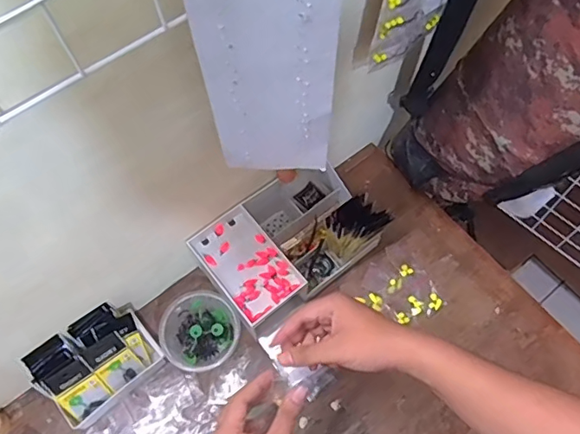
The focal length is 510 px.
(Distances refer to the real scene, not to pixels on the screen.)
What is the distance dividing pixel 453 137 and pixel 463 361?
306 mm

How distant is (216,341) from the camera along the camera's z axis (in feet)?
2.262

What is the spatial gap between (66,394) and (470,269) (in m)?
0.575

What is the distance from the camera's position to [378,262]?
74.9 cm

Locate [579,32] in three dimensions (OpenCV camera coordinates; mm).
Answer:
(259, -165, 460)

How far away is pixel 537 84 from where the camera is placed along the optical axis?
1.703 feet

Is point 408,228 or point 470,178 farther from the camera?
point 408,228

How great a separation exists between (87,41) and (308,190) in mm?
433

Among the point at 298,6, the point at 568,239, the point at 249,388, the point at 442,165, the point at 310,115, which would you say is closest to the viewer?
the point at 298,6

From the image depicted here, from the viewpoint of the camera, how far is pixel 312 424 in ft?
2.193

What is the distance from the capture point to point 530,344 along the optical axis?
2.339 ft

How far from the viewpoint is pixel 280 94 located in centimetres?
40.7

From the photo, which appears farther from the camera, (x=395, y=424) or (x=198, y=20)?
(x=395, y=424)

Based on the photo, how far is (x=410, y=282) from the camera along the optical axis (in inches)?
29.12

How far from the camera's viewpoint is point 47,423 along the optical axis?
0.669 metres

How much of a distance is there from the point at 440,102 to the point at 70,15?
50.0 centimetres

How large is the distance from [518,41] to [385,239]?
1.104ft

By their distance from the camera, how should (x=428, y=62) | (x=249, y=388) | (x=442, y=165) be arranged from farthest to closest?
(x=442, y=165) → (x=428, y=62) → (x=249, y=388)

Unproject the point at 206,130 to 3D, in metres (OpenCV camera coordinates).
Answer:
(-0.081, -0.083, 0.497)

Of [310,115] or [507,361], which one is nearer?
[310,115]

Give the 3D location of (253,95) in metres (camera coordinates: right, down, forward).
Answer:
(-0.029, -0.096, 0.406)

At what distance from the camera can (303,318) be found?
549mm
